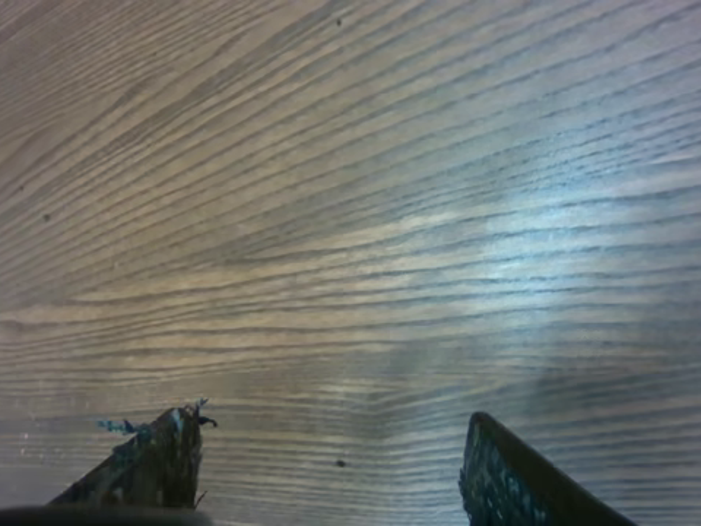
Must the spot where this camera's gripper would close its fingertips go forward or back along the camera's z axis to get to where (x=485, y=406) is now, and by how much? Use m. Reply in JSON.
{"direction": "forward", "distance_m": 0.094}

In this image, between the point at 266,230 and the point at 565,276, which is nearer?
the point at 565,276

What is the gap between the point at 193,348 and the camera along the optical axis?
25.2 cm

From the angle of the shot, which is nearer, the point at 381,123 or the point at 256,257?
the point at 381,123

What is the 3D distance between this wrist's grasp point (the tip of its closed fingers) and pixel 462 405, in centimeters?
11.1

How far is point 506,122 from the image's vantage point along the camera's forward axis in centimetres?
19.1

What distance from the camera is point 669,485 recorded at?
0.163 meters

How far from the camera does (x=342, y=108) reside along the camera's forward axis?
22.2 cm

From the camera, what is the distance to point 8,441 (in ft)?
1.035

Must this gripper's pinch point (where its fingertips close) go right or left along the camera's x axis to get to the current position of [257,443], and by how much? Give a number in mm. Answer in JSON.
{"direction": "left", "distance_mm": 43}

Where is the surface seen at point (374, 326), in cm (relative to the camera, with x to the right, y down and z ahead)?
(1.1, 2.8, 21.0)

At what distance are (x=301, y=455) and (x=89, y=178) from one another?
0.701 ft

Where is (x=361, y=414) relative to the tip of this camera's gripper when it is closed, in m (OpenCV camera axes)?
(0.007, 0.033, 0.115)

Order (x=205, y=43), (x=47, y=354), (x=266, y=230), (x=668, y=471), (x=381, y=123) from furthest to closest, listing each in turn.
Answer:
(x=47, y=354), (x=205, y=43), (x=266, y=230), (x=381, y=123), (x=668, y=471)

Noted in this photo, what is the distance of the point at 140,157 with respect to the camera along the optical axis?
27.6cm

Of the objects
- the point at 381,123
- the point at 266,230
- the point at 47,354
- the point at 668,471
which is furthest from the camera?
the point at 47,354

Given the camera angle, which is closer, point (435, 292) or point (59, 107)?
point (435, 292)

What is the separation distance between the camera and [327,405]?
0.217 m

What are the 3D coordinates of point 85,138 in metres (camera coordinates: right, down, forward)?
(-0.170, -0.080, 0.297)

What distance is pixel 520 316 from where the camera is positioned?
0.607 feet

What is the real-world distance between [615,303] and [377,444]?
111 mm

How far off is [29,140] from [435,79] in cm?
28.6

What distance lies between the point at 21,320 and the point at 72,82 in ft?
0.539

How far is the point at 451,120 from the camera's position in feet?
0.656

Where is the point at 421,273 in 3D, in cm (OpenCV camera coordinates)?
(3.0, 0.5, 20.2)

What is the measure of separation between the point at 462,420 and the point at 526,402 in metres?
0.026

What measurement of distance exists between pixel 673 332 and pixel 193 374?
216 millimetres
